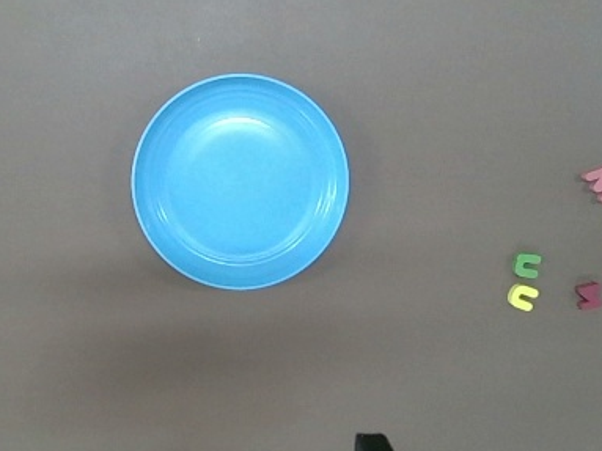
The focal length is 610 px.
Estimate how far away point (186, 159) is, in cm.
57.0
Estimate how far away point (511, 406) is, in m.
0.618
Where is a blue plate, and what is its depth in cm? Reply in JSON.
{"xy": [239, 178], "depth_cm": 57.3}
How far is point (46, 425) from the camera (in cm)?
61.8
